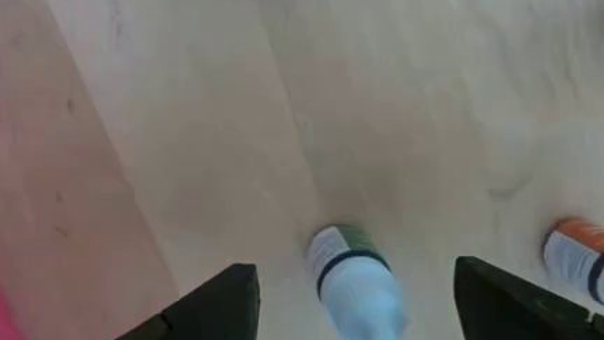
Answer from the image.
Answer this for the image: the spot at column 350, row 224 closer to the camera than the spot at column 481, row 267?
Options: No | Yes
No
What is the depth value of the spot at column 441, row 286?
Options: 5.5 inches | 2.0 inches | 3.3 inches
5.5 inches
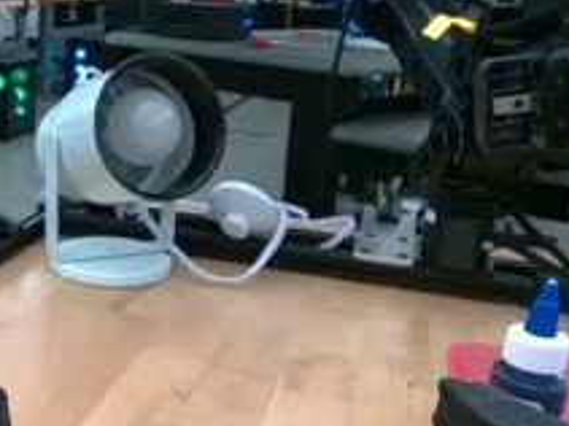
Answer this for the image: the spot at column 500, row 125 closer to the camera than the spot at column 60, row 6?
Options: No | Yes
Yes
What is the depth value of the spot at column 219, row 20?
Options: 87.7 inches | 47.9 inches | 160.7 inches | 26.1 inches
47.9 inches
